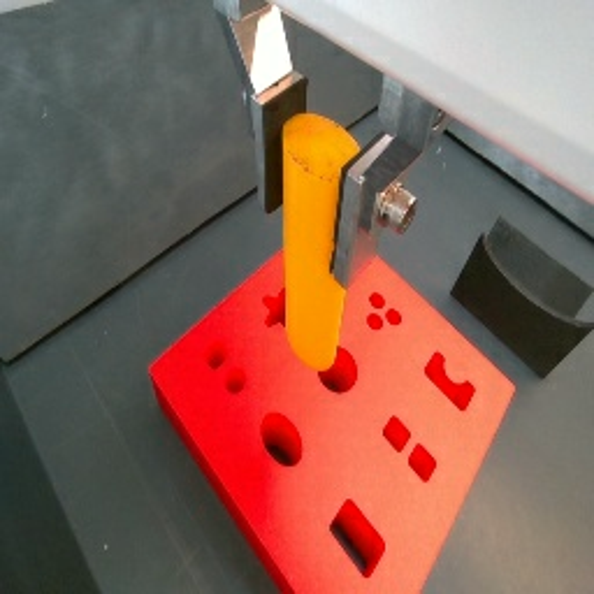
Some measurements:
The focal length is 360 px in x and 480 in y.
[request] From where this photo was taken, how far away is point (523, 212)?
[reply] Roughly 529 millimetres.
[request] What distance is point (191, 532) from the camera at?
[reply] It's about 288 millimetres away.
[request] Would you say point (200, 555) sits under 150 millimetres away from the camera?
[reply] Nope
[request] the depth at point (193, 555)?
[reply] Looks like 280 millimetres.
